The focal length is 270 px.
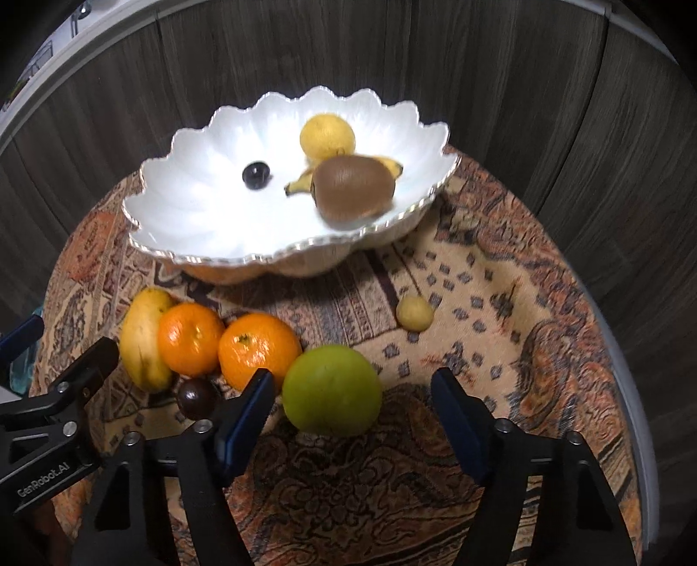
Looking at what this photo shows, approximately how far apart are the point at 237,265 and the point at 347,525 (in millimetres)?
149

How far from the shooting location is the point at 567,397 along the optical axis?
4.18 inches

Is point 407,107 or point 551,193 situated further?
point 551,193

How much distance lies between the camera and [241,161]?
25.8 centimetres

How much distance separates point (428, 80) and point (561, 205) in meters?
0.325

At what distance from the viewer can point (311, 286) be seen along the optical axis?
0.187 meters

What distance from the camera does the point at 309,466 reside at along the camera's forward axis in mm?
125

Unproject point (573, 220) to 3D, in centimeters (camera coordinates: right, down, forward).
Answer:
(26.2, -9.4, 22.9)

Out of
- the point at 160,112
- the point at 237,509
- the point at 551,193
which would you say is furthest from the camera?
the point at 160,112

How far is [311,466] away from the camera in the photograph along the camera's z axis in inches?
4.94

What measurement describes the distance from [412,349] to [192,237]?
0.640ft

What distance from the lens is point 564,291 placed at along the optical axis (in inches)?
6.50

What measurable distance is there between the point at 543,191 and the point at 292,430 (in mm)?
362

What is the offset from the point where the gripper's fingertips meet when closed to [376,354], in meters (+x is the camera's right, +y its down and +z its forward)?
(0.013, -0.003, 0.030)

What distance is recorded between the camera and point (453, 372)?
5.96 inches

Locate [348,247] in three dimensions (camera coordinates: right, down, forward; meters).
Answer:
(-0.002, -0.026, 0.133)

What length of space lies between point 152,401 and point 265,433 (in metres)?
0.089

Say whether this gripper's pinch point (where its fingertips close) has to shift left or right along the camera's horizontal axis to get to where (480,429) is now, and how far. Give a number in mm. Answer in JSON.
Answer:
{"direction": "right", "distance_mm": 39}

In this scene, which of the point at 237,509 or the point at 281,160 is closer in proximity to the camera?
the point at 237,509

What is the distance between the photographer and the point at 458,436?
0.255ft

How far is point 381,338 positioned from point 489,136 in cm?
34.1

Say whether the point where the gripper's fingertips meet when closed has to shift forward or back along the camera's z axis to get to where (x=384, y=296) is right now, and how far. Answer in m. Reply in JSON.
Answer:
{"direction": "forward", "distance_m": 0.051}

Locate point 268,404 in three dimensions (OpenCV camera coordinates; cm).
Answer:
(-3.4, 4.3, 10.1)

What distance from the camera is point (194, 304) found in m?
0.140

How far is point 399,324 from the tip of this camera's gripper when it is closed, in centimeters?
5.3

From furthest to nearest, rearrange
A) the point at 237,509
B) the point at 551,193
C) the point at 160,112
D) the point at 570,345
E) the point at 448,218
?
1. the point at 160,112
2. the point at 551,193
3. the point at 448,218
4. the point at 570,345
5. the point at 237,509
